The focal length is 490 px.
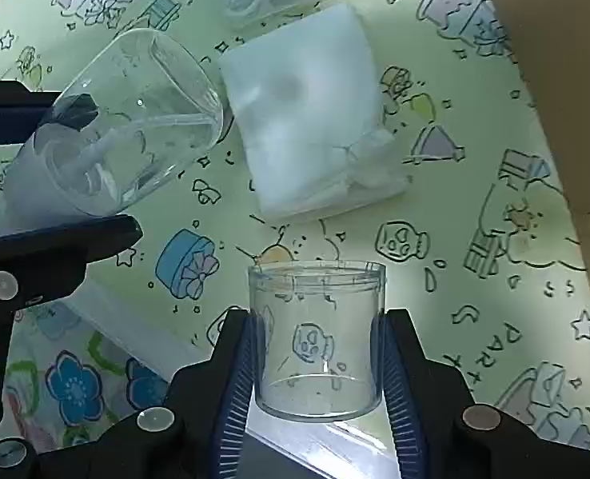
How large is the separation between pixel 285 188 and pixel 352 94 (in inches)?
1.91

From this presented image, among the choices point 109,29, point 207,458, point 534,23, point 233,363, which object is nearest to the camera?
point 207,458

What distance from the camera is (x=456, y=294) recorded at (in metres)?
0.206

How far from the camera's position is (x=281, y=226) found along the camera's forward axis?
22.1 cm

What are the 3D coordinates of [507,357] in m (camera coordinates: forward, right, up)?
(0.199, 0.092, -0.054)

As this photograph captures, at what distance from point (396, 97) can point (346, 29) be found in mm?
39

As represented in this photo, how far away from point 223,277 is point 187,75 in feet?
0.377

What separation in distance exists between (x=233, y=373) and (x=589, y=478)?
0.071 m

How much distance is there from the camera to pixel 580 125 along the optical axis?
161mm

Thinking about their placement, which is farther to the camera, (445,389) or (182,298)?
(182,298)

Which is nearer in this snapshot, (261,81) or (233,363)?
(233,363)

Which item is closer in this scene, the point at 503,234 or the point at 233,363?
the point at 233,363

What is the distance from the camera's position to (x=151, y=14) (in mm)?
243

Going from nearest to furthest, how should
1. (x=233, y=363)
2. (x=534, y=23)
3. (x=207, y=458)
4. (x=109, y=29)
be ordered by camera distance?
(x=207, y=458)
(x=233, y=363)
(x=534, y=23)
(x=109, y=29)

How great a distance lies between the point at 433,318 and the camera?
0.678 ft

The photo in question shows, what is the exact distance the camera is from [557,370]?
0.634 ft

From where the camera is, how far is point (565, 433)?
0.623 ft

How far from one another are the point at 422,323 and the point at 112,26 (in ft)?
0.736

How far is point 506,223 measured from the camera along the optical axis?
204 mm

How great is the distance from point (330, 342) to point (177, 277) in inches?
5.13

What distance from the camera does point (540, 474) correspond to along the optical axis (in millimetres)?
64

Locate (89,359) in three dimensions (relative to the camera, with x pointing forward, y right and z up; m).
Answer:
(0.467, -0.210, -0.126)

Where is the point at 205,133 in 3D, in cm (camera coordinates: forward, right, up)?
(13.3, -2.5, 2.9)
